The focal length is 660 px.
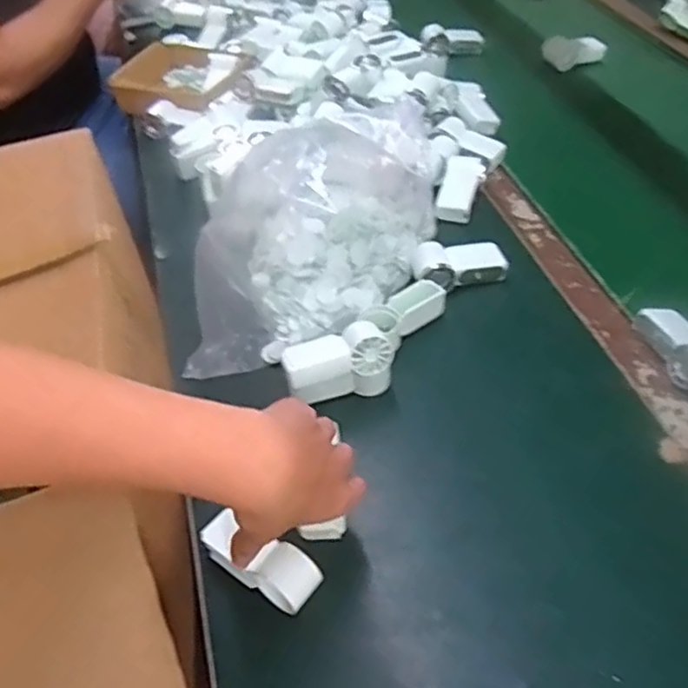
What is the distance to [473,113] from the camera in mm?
873

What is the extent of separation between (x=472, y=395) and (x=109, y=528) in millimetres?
348

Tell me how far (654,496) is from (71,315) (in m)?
0.466

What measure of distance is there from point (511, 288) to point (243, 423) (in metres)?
0.400

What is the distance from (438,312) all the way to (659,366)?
206mm

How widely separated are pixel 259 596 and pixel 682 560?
30.7 centimetres

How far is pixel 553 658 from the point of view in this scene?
1.438 feet

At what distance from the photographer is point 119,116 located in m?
1.201

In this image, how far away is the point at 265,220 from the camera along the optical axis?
72.9 centimetres

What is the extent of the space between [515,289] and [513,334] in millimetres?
55

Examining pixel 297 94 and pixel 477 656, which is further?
pixel 297 94

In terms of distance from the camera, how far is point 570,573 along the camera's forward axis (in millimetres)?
489

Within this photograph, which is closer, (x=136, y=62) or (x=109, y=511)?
(x=109, y=511)

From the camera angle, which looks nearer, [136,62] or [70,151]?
[70,151]

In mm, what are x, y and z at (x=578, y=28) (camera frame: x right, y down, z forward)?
(403, -542, 1140)

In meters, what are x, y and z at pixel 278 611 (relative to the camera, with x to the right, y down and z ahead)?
(-0.047, 0.192, 0.476)

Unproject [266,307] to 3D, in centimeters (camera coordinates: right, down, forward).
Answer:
(-7.7, -3.6, 65.9)

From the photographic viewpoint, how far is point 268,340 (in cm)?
64.1

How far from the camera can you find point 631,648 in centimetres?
43.8

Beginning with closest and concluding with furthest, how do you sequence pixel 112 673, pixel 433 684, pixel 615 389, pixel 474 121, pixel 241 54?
1. pixel 112 673
2. pixel 433 684
3. pixel 615 389
4. pixel 474 121
5. pixel 241 54

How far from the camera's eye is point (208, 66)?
0.964 m

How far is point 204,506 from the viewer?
507 millimetres

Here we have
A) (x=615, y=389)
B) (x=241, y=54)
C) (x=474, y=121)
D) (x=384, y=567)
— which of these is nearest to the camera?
(x=384, y=567)
